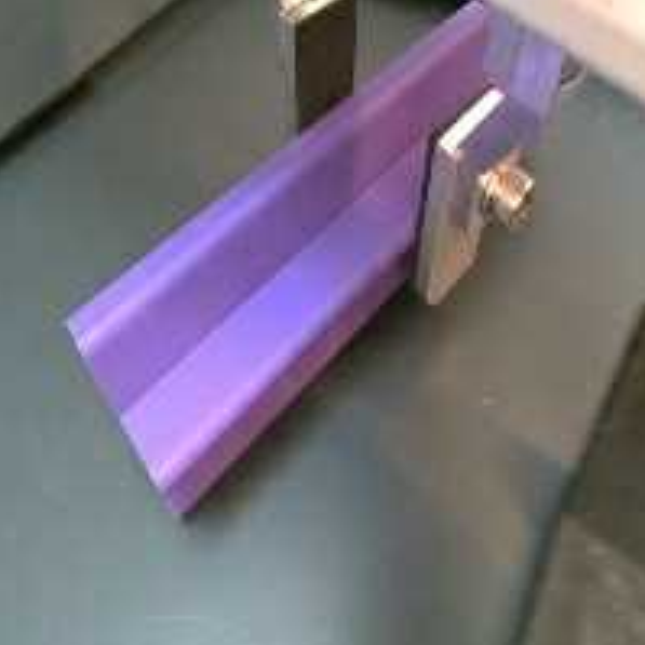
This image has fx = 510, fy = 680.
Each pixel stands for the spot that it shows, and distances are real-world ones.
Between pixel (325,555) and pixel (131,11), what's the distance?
It comes to 7.4in.
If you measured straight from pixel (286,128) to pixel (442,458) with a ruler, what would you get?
Straight line: 4.5in.
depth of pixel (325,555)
Approximately 4.7in.
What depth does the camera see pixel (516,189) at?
I'd estimate 4.4in.
